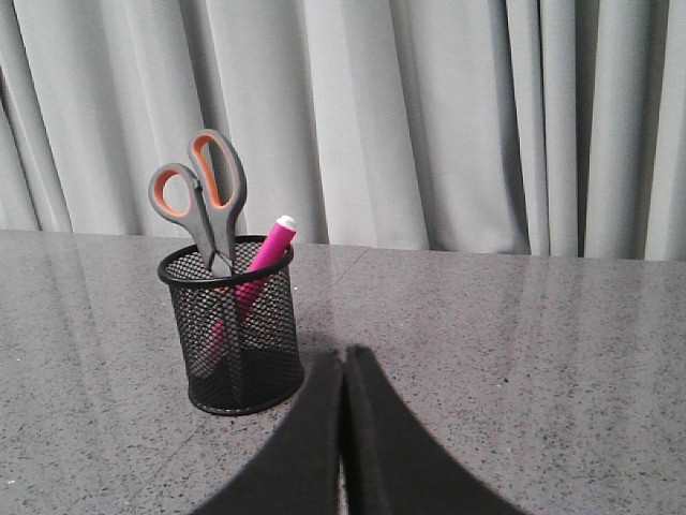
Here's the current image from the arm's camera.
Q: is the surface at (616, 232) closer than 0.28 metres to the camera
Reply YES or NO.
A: NO
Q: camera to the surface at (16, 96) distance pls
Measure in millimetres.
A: 749
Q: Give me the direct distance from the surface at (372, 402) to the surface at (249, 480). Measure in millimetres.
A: 26
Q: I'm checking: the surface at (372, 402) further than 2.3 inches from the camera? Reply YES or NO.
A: YES
